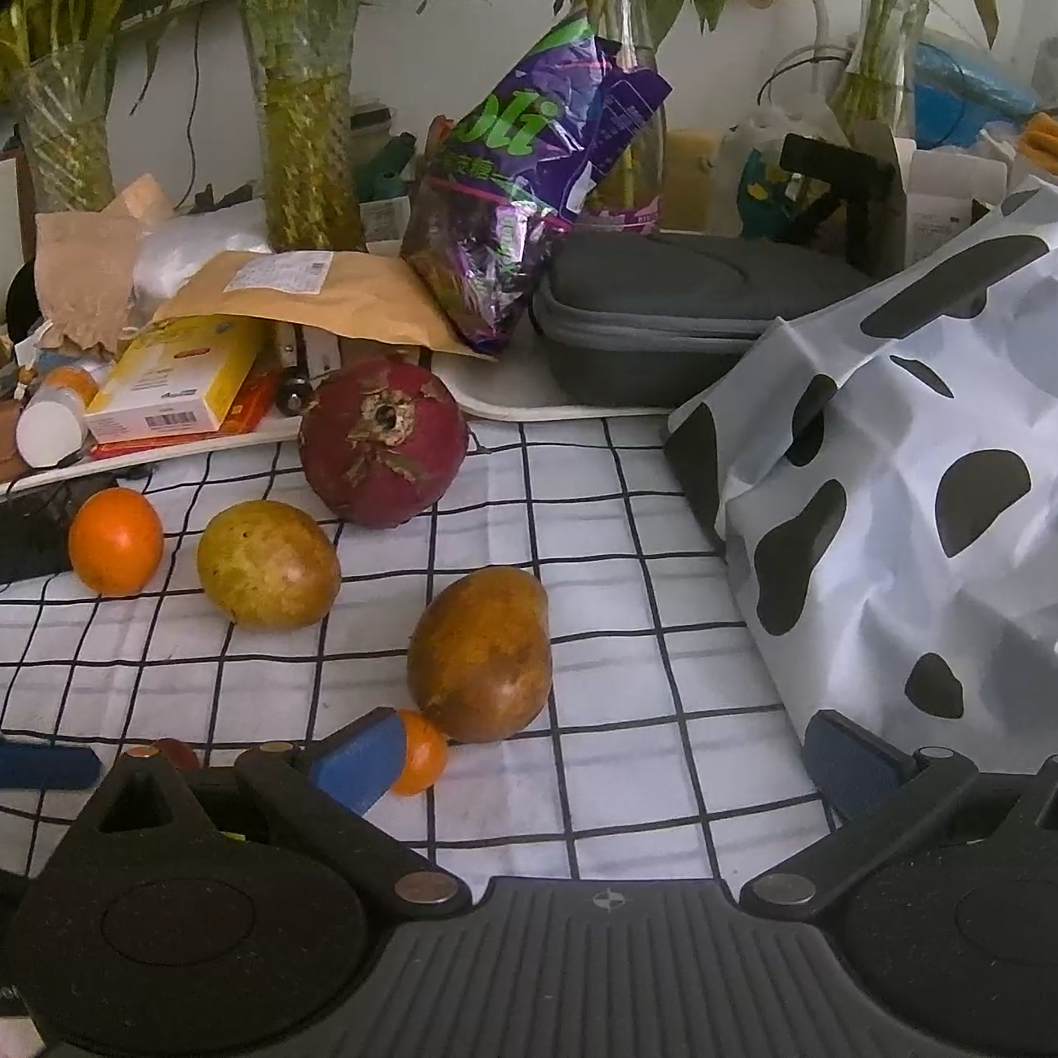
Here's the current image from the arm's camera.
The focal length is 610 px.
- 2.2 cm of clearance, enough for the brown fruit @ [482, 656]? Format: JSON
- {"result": false}
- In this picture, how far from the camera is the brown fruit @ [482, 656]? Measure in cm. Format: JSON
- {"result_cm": 19.1}
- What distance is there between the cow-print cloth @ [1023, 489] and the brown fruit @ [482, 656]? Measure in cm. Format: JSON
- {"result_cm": 21.8}
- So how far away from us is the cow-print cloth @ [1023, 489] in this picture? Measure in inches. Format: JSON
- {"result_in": 8.1}
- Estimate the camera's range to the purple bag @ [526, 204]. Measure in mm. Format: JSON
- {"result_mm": 302}
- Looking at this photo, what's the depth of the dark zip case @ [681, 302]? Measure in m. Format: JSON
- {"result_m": 0.276}
